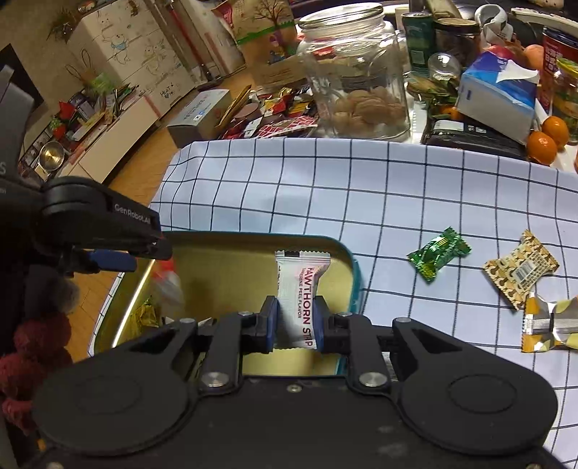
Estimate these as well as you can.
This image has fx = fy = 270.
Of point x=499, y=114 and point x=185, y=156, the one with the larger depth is point x=185, y=156.
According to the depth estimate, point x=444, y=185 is 24.3 cm from the camera.
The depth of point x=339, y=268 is 24.7 cm.
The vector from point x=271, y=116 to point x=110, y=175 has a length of 172.3 cm.
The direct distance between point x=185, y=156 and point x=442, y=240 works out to 36.9 cm.
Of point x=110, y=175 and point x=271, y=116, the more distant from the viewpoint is point x=110, y=175.
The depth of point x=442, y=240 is 21.5 cm.
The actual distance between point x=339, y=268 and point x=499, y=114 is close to 26.4 cm.
